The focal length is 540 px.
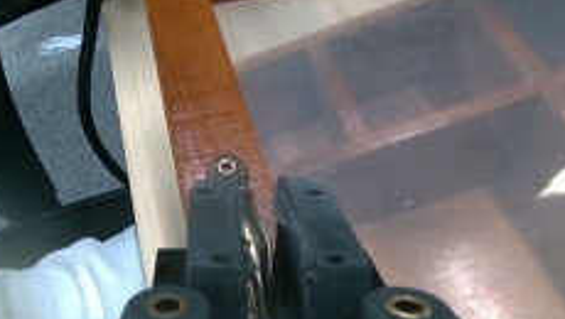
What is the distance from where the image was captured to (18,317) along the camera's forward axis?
12.03 inches

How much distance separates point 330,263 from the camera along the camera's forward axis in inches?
3.09

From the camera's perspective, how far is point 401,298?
7.5cm

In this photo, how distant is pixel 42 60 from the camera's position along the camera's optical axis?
5.079 feet

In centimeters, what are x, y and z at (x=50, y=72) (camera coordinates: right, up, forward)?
(-68.2, 25.8, 150.6)

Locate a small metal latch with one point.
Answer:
(256,263)

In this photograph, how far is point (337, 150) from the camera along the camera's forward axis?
18.9 cm

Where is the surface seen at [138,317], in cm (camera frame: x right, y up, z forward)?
(-1.8, -2.0, 6.4)

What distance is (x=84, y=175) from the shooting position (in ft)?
4.035

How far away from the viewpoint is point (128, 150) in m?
0.296

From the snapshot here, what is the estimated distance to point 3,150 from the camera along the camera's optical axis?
1.412ft
